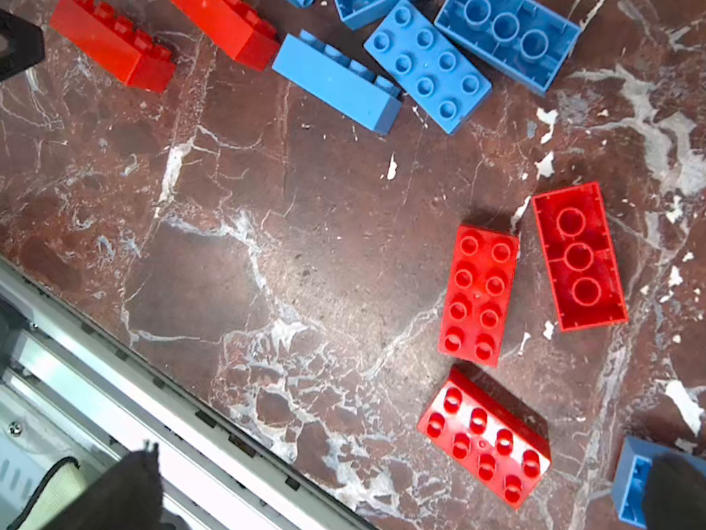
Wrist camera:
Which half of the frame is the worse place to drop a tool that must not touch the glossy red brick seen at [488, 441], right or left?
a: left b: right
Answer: b
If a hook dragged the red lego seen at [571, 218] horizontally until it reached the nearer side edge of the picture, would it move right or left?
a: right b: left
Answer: a
